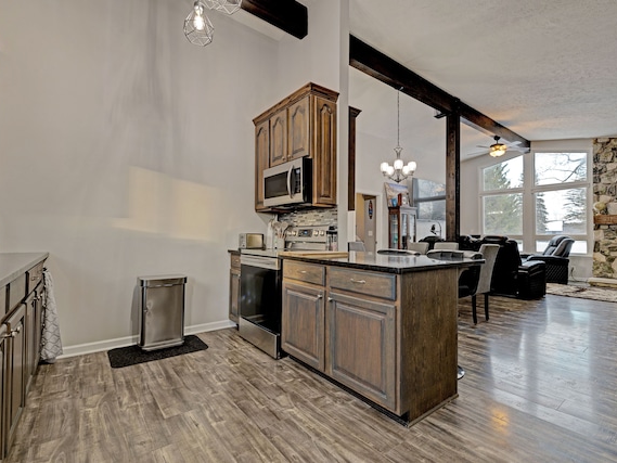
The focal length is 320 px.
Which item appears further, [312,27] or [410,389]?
[312,27]

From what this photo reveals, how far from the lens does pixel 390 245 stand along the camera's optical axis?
779 centimetres

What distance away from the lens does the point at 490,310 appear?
450 cm

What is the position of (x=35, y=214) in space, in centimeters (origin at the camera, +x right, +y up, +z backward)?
(-233, 15, -282)

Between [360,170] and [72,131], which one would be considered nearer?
[72,131]

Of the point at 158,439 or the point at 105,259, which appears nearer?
the point at 158,439

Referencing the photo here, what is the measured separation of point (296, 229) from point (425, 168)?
6.56 m

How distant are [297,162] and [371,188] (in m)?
4.55

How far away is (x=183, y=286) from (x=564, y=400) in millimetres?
3199

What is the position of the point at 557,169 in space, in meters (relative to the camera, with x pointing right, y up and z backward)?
(6.33, 1.57, -7.85)

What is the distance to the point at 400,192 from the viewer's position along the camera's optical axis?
7980 millimetres

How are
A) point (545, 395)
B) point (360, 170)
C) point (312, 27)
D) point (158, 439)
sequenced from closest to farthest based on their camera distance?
point (158, 439) < point (545, 395) < point (312, 27) < point (360, 170)

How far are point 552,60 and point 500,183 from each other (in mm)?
5653

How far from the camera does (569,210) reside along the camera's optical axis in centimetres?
765

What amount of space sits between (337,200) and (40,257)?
7.94 ft

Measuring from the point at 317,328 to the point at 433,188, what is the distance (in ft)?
27.0

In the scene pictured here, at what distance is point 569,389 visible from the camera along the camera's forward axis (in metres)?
2.16

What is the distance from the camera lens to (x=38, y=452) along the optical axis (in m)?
1.62

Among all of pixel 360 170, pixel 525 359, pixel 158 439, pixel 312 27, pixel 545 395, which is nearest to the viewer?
pixel 158 439

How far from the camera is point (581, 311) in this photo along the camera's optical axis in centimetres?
436

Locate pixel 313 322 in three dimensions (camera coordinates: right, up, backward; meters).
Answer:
(0.04, -0.67, -2.34)

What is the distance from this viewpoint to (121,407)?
6.73 ft

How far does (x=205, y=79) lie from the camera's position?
12.1 ft
